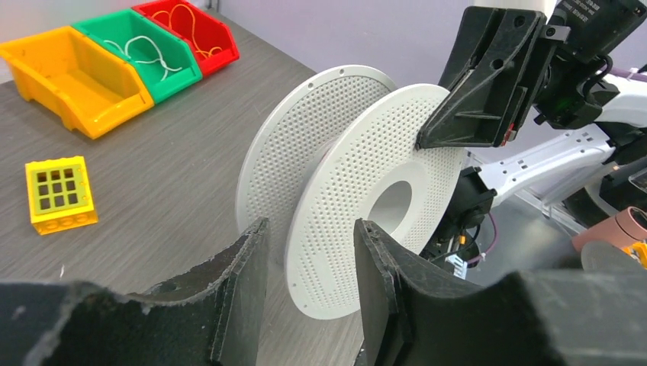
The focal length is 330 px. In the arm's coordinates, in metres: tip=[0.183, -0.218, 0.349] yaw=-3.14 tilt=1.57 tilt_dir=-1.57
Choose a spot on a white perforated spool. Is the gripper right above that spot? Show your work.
White perforated spool: at (374, 162)
Going straight down, the gripper lands: below the image
Offset right in the image ≈ 0.042 m
Offset up in the image ≈ 0.066 m
Image right, in the arm's axes = (cos(yaw), sin(yaw)) = (cos(-3.14), sin(-3.14)) = (-1.000, -0.002)
Image up, in the arm's axes = (-sin(yaw), cos(yaw)) = (0.002, -1.000)
Move = offset right × image right + offset up × image up = 0.042 × (-1.000, -0.002) + 0.066 × (0.002, -1.000) = (-0.042, -0.066) m
Target = tip + move = (0.183, -0.218) + (-0.042, -0.066) = (0.141, -0.284) m
Distance to move = √((-0.042)² + (-0.066)²) = 0.078 m
Lined up (within 0.02 m)? 0.078 ≥ 0.02, so no
